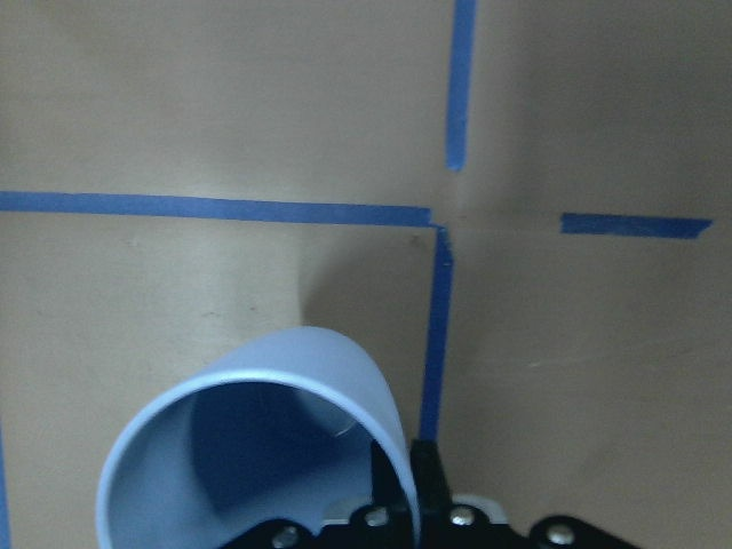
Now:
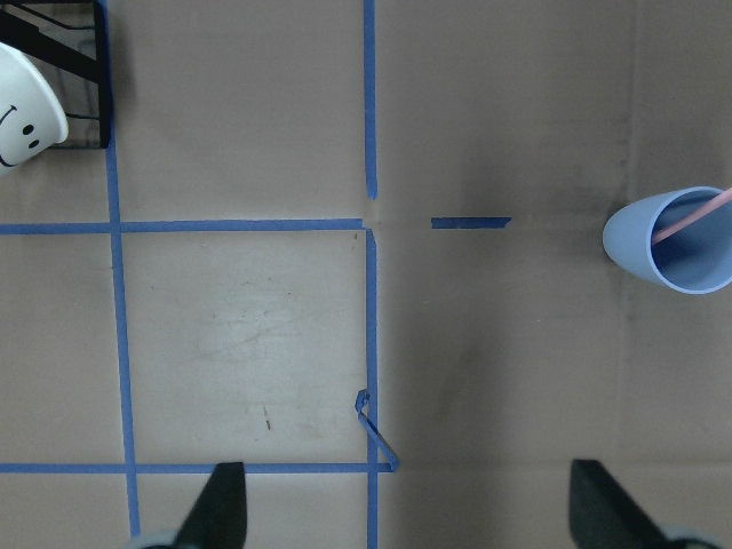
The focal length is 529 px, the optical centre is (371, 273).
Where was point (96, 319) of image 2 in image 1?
out of view
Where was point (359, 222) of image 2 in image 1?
[425, 214]
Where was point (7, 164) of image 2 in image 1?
out of view
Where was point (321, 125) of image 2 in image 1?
[366, 19]
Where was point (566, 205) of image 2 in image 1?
out of view
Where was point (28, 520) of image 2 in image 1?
out of view
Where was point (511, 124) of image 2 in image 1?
out of view
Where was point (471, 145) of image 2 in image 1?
[654, 77]
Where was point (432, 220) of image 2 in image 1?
[564, 217]
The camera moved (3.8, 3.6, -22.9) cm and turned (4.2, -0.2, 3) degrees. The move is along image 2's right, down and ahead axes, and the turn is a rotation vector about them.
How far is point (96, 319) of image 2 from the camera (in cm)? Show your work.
In image 1: out of view, so can't triangulate
Depth by eye: about 50.5 cm
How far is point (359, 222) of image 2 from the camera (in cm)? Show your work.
In image 1: (425, 214)
Lens distortion: small
With the camera's turn undone = (425, 214) rotated by (-4.2, 0.2, -3) degrees = (424, 250)
Parallax in x = 424 - 359 = 65 px
Pixels from centre = 424 - 371 = 53 px
Depth = (focal length * move right - pixels from centre * move ahead) / parallax = (529 * 3.8 - 53 * (-22.9)) / 65 = (2010.2 - (-1213.7)) / 65 = 3223.9 / 65 = 49.6 cm
